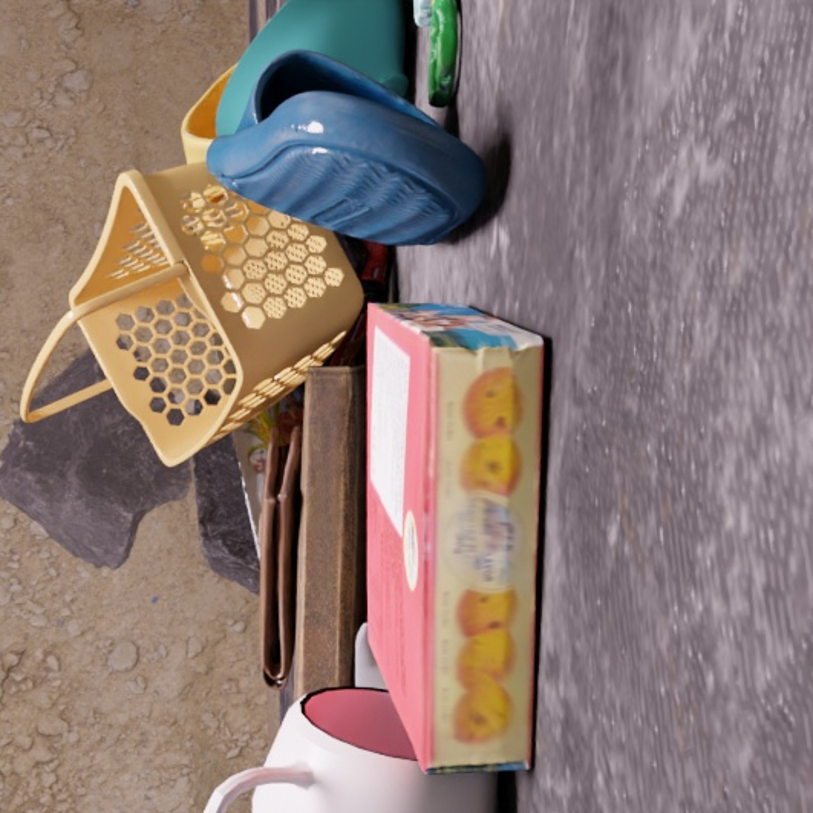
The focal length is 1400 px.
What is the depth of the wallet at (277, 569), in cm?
78.9
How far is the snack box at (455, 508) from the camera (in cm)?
50.5
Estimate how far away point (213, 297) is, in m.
0.722
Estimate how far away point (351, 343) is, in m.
0.832
